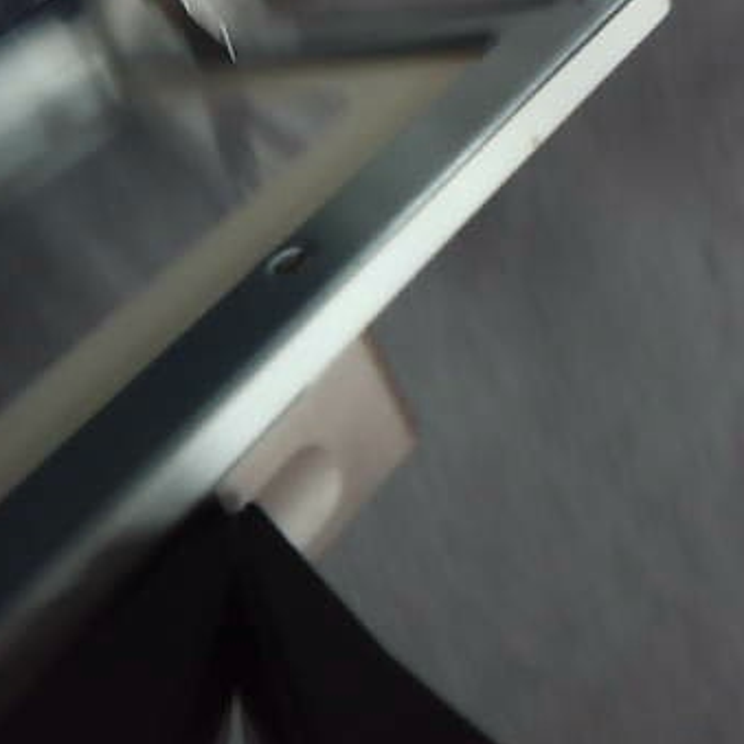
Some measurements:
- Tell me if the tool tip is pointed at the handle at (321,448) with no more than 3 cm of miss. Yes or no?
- yes
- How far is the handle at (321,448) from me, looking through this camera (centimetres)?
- approximately 13.4 cm
